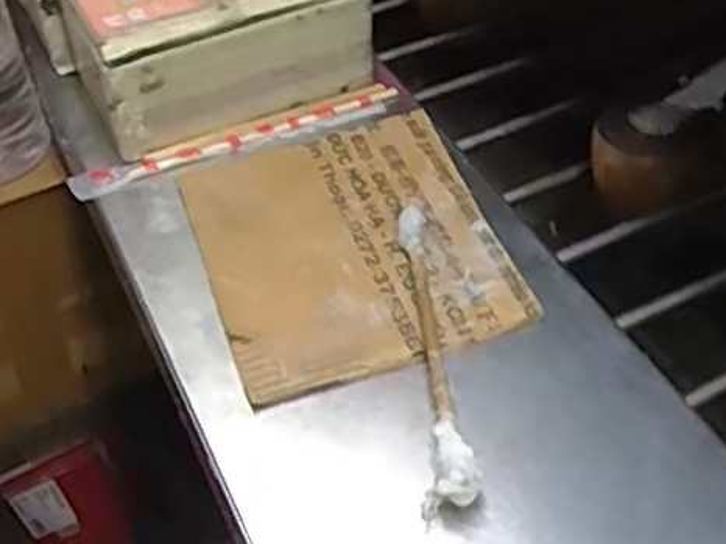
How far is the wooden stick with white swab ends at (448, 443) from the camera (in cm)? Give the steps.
Edges: (411, 204), (437, 515)
Actual span ≈ 17.0 cm
Apparent span = √((437 - 411)² + (515 - 204)²) = 312 px
Focal length ≈ 940 px
Depth = focal length × actual span / apparent span = 940 × 17.0 / 312 = 51.2 cm
